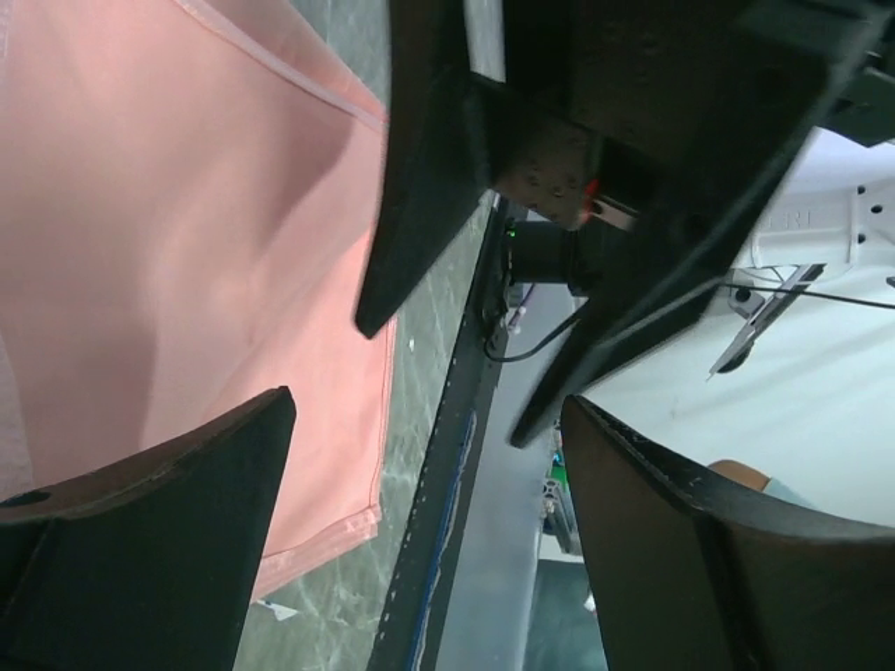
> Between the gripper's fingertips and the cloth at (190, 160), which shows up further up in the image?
In the image, the cloth at (190, 160) appears further up.
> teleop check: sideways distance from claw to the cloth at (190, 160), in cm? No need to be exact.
8 centimeters to the left to line up with the cloth at (190, 160).
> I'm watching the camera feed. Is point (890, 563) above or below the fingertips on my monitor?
Point (890, 563) appears below the fingertips in the photo.
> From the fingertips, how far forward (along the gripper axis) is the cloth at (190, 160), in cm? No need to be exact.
About 8 centimeters.
